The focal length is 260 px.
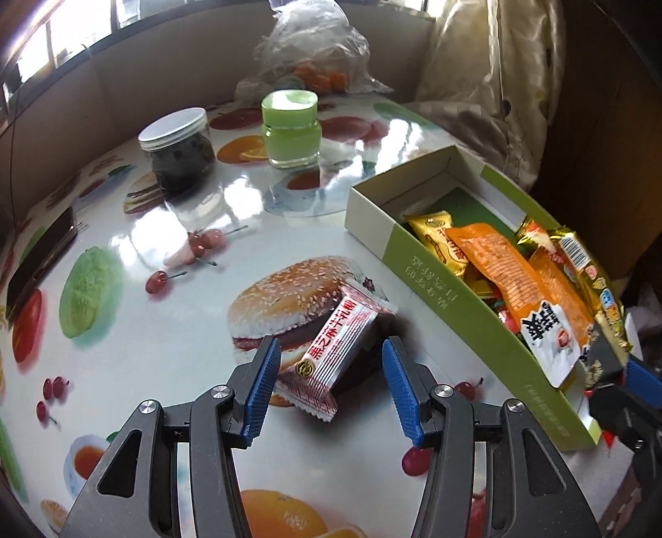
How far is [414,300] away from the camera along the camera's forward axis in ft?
0.498

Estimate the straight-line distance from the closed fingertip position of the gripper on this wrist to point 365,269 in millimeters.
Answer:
57

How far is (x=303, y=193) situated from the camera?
0.199 meters

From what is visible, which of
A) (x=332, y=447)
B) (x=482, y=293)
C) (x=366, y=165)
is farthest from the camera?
(x=366, y=165)

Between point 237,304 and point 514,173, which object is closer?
point 237,304

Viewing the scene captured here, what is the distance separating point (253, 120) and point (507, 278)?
0.337 metres

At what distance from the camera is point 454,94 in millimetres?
478

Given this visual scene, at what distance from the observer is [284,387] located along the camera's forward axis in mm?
110

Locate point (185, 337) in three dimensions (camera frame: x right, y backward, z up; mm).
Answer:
(-85, -130, -35)

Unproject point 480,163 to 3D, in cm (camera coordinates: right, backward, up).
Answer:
(14.3, -19.3, 10.9)

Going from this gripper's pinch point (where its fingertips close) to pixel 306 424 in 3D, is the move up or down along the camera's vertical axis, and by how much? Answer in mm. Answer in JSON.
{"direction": "down", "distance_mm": 38}

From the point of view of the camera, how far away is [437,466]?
47mm

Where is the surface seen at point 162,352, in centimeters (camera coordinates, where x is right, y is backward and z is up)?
(-10.0, -12.4, -4.5)

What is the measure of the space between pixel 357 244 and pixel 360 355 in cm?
7.6

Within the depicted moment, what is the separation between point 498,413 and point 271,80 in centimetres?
43.8

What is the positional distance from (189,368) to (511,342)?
0.174m

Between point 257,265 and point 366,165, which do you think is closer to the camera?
point 257,265

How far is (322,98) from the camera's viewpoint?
1.104 feet

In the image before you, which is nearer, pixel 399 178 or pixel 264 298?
pixel 264 298

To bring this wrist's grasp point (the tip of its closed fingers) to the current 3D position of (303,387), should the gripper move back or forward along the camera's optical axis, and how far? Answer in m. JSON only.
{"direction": "back", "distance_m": 0.022}

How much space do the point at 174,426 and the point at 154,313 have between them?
3.97 inches

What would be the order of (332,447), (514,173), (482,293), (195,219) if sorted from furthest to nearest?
(514,173), (195,219), (482,293), (332,447)

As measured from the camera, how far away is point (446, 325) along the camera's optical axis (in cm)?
14.3

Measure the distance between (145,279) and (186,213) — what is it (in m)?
0.067

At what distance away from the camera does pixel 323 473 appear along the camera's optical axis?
3.86 inches

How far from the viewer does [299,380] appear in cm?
10.9

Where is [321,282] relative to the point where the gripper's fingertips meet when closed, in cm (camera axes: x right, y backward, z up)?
(-0.4, -2.5, 3.2)
